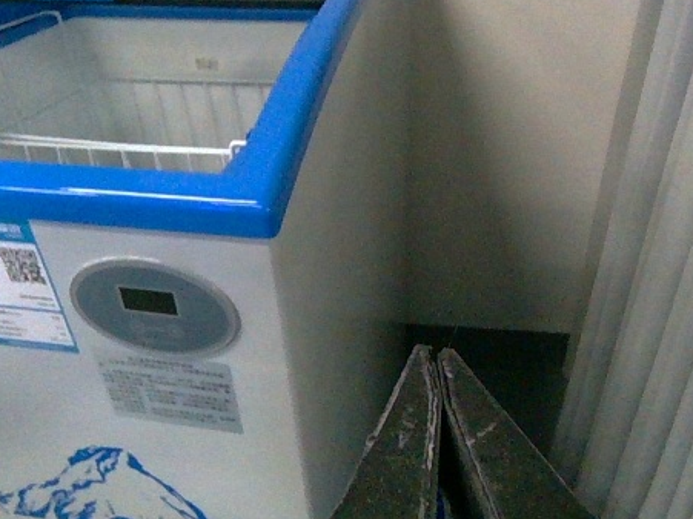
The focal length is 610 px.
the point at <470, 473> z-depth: 7.4 cm
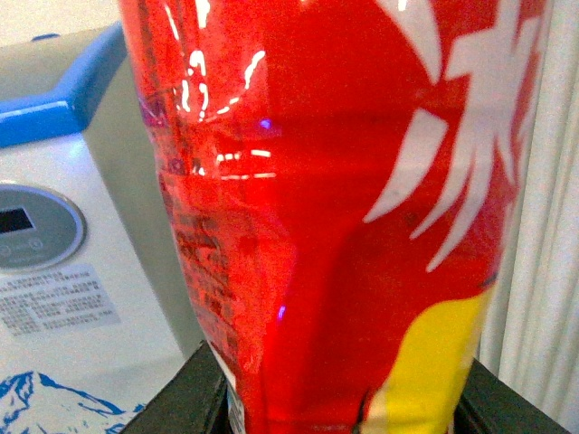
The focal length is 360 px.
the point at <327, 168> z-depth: 5.4 cm
